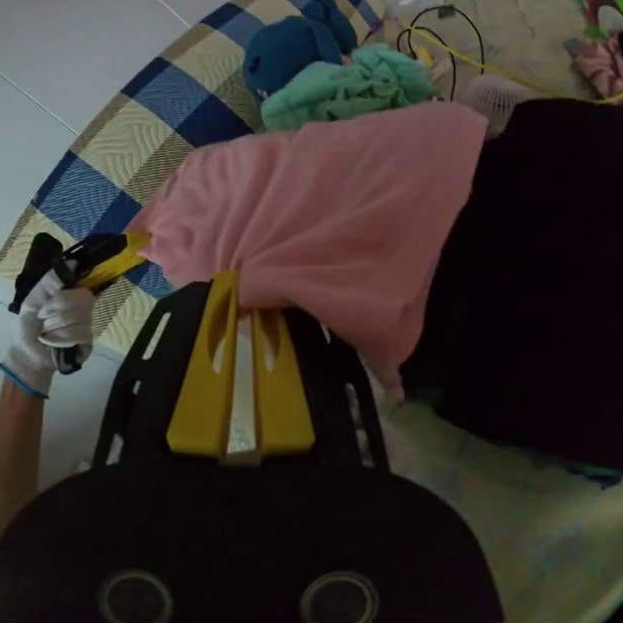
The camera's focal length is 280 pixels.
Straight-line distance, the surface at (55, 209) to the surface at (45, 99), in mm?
Looks like 310 mm.
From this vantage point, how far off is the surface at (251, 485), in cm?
I'd say 4.9 cm.
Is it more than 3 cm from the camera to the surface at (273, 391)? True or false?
true
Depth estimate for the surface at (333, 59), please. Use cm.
Maybe 56.2 cm.
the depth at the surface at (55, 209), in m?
0.489 m.
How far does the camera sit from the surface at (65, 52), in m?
Approximately 0.335 m.
